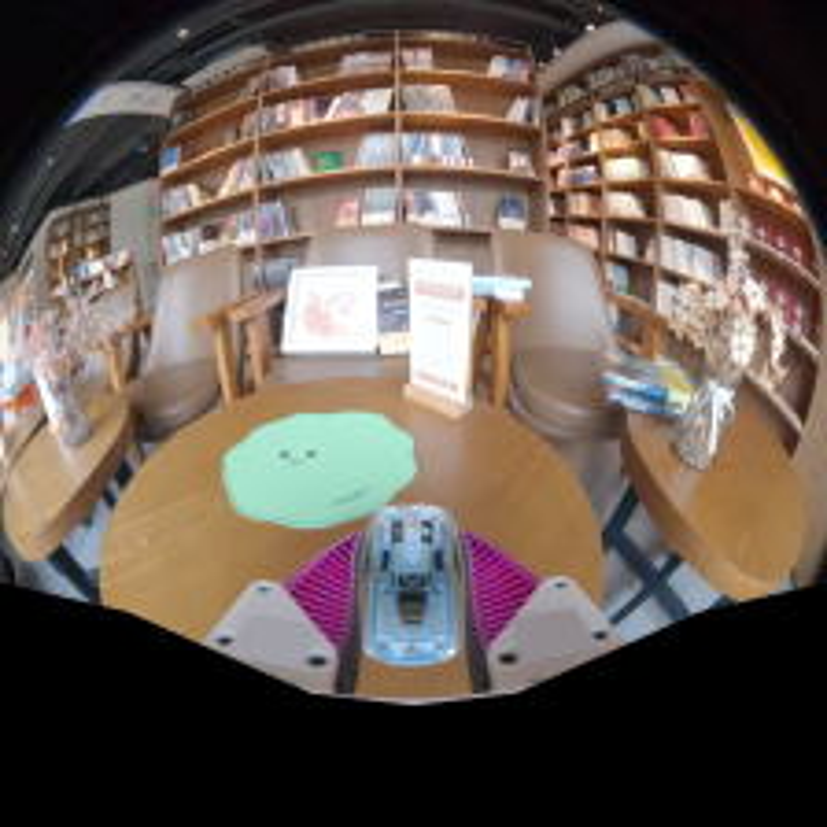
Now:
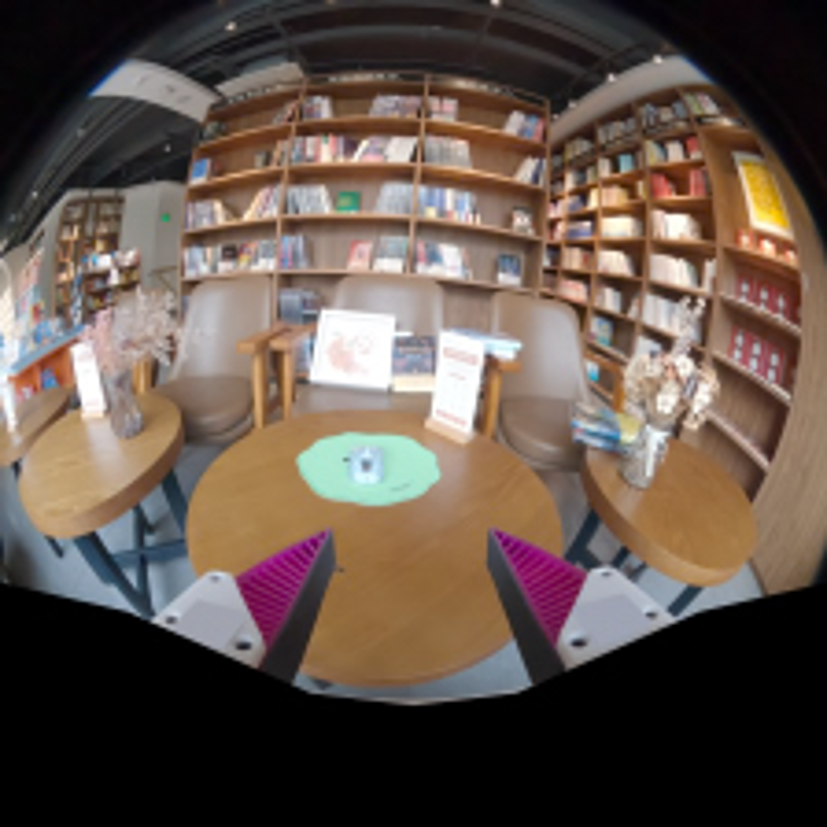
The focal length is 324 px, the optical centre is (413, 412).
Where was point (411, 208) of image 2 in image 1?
[395, 158]
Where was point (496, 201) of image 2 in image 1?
[489, 144]
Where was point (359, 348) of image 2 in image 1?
[339, 308]
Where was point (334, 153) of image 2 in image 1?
[305, 115]
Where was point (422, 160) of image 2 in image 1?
[401, 109]
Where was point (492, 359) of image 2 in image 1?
[495, 302]
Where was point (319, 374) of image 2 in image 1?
[293, 343]
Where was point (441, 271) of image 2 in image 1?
[435, 219]
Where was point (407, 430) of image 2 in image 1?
[379, 403]
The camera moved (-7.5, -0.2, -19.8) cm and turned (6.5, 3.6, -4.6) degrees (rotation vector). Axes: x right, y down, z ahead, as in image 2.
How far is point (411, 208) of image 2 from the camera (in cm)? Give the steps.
Match in image 1: (395, 158)
Lens distortion: too large to triangulate
Depth ≈ 176.6 cm
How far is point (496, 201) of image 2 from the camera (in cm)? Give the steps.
Match in image 1: (489, 144)
Lens distortion: too large to triangulate
Depth ≈ 198.9 cm
